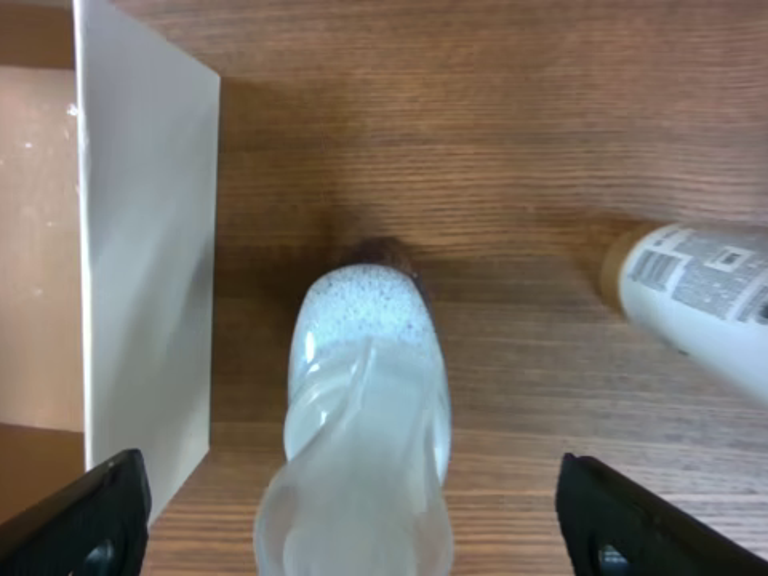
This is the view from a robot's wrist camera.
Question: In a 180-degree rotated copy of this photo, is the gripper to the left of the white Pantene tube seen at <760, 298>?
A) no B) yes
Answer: A

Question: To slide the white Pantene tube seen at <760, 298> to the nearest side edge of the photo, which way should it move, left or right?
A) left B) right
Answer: B

